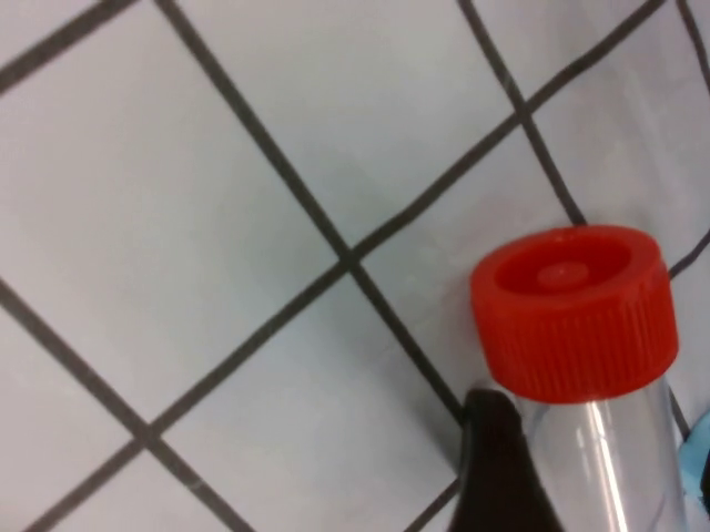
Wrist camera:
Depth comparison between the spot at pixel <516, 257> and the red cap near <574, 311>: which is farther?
The spot at pixel <516, 257>
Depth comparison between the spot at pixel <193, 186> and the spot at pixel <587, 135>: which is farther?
The spot at pixel <587, 135>
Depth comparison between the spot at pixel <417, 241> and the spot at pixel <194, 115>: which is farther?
The spot at pixel <417, 241>
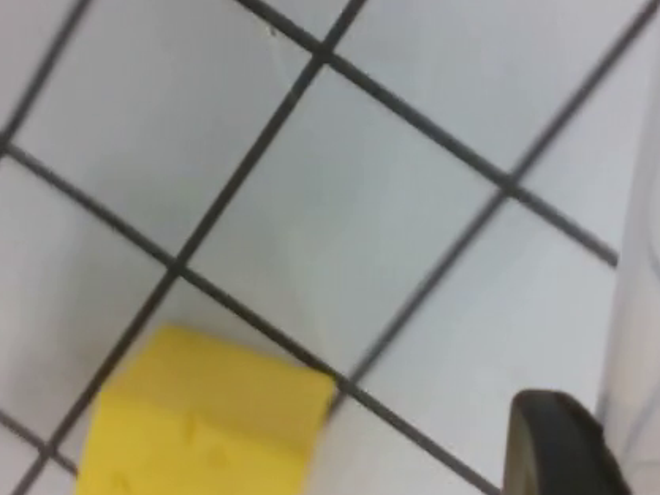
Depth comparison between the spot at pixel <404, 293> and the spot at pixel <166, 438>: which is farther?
The spot at pixel <404, 293>
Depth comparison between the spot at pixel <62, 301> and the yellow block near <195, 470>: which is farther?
The spot at pixel <62, 301>
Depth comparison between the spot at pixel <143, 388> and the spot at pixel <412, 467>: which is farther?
The spot at pixel <412, 467>
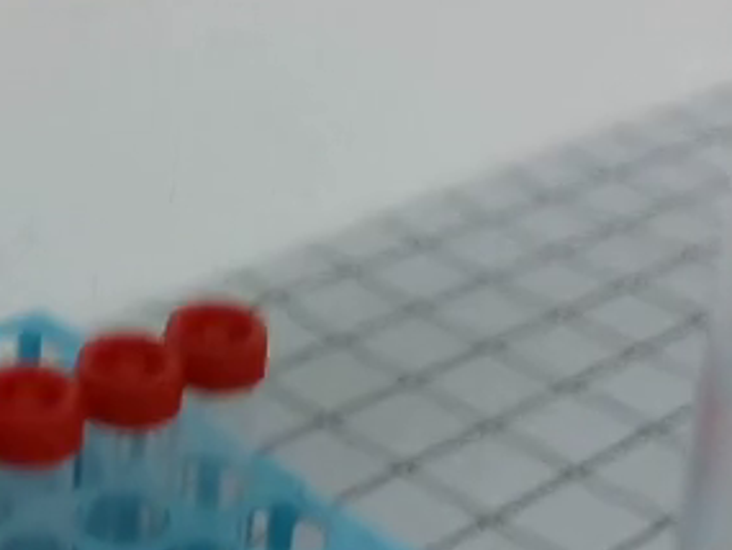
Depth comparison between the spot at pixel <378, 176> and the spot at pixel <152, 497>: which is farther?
The spot at pixel <378, 176>
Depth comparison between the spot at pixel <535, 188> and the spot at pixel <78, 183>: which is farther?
The spot at pixel <535, 188>
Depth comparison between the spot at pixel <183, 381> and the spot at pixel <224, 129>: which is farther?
The spot at pixel <224, 129>
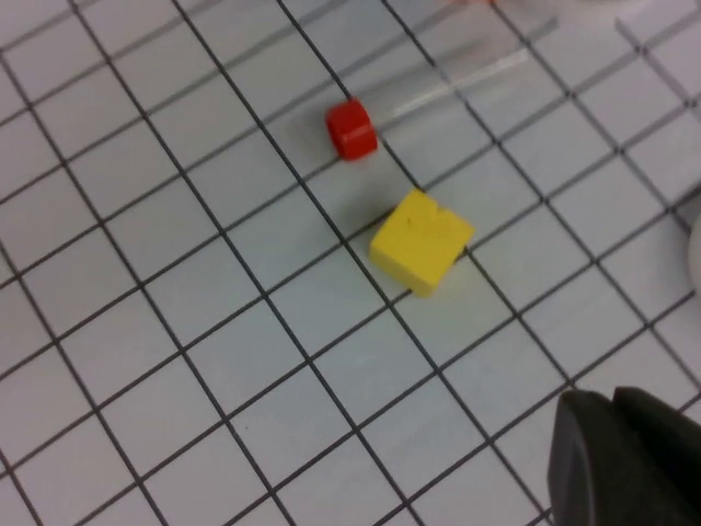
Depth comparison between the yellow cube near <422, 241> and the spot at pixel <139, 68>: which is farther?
The spot at pixel <139, 68>
